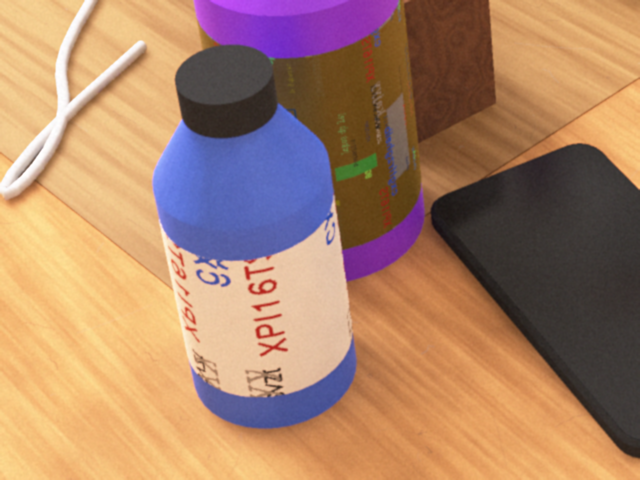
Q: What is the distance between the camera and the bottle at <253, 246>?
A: 651 mm
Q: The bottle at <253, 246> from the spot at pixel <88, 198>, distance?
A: 169 mm
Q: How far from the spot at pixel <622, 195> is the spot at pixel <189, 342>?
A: 171 mm
